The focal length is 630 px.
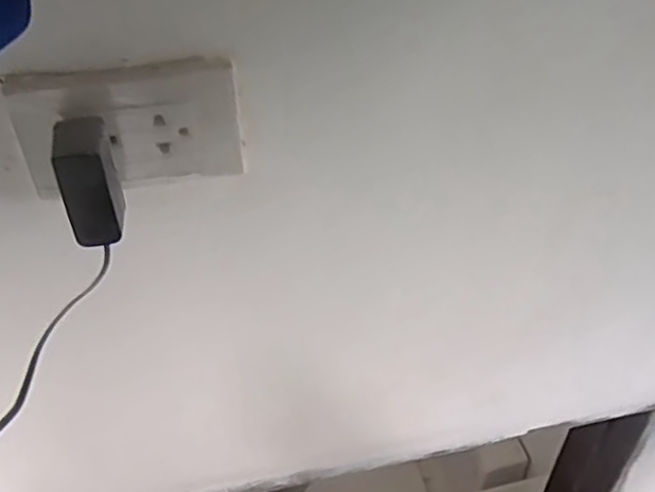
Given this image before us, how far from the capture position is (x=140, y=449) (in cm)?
60.3

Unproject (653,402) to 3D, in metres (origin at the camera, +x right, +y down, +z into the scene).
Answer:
(0.378, 0.181, 0.728)

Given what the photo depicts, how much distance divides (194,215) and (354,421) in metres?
0.278

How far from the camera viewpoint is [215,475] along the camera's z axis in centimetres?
62.4

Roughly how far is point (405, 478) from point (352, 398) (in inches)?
73.64

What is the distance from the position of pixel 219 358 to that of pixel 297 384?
0.088 metres

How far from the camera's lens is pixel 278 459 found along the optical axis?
0.644 meters

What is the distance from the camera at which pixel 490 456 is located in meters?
2.312

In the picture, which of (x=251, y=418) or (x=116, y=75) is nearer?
(x=116, y=75)

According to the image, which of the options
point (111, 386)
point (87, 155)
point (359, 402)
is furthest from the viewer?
point (359, 402)

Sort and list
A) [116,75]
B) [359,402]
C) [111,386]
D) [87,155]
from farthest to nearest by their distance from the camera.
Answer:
[359,402]
[111,386]
[116,75]
[87,155]

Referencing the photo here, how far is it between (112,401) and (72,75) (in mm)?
356

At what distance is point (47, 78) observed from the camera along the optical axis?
327 millimetres

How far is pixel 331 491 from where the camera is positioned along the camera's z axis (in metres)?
2.397

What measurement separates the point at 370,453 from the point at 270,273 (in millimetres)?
220

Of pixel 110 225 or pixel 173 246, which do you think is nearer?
pixel 110 225

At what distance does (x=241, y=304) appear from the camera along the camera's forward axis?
2.124ft

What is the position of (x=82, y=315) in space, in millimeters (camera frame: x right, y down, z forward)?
(-222, 63, 568)

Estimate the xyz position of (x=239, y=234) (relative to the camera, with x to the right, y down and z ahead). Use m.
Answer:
(-0.091, -0.011, 0.646)

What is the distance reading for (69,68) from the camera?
32.8 cm

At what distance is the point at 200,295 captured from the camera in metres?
0.627

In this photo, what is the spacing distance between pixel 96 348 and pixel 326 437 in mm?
254
